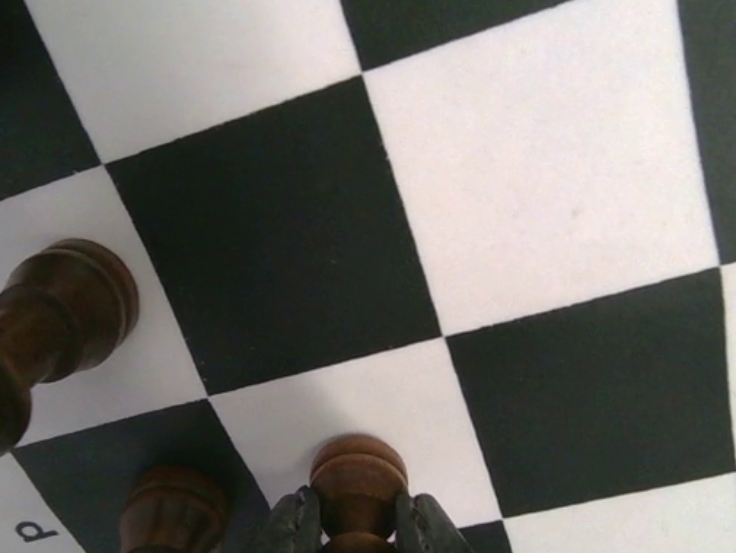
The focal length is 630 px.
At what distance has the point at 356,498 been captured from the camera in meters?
0.088

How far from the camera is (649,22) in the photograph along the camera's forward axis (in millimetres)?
76

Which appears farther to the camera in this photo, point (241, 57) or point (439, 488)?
point (439, 488)

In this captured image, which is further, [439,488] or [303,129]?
[439,488]

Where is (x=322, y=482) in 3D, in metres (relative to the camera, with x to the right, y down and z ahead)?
(-0.007, 0.031, 0.093)

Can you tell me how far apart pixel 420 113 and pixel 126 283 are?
4.7cm

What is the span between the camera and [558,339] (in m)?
0.091

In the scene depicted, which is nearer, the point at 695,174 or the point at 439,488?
the point at 695,174

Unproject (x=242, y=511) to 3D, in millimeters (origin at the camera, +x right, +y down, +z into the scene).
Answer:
(-21, 40, 106)

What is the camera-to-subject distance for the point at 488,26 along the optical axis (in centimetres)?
7.7

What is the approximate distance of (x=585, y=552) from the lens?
0.348ft

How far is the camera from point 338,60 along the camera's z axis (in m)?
0.079

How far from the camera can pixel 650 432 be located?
0.316 feet

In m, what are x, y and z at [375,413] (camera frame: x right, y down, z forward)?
(0.001, 0.021, 0.097)

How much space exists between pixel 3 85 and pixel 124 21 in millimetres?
19

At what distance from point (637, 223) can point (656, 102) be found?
0.050 feet

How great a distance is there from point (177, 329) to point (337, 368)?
2.5 centimetres

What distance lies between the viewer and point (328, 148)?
0.083 m

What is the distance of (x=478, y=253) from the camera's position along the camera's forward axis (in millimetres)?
87

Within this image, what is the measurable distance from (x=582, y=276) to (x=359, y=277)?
0.031 metres

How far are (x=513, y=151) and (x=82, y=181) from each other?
0.058m
